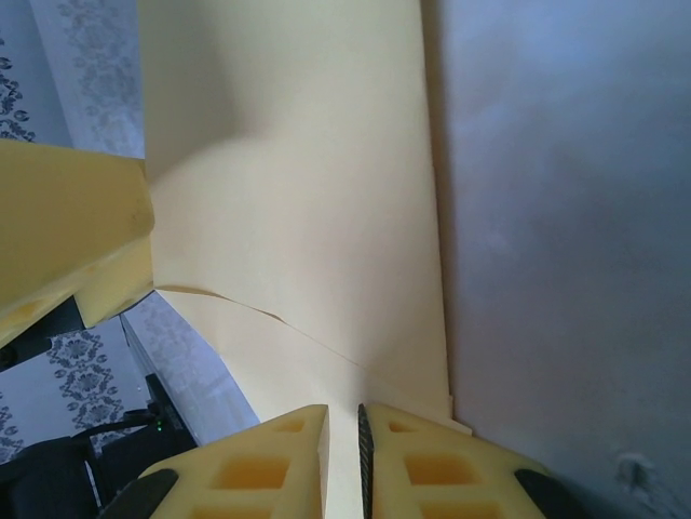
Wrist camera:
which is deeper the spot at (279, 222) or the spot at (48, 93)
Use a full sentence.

Depth comparison of the spot at (279, 222) and the spot at (48, 93): the farther is the spot at (48, 93).

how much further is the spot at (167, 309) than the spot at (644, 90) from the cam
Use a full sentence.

The spot at (167, 309) sits deeper in the scene than the spot at (644, 90), by 25.3 cm.

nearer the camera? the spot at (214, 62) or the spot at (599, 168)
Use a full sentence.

Of the spot at (599, 168) and the spot at (214, 62), the one nearer the lens is the spot at (599, 168).

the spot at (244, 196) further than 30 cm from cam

No.

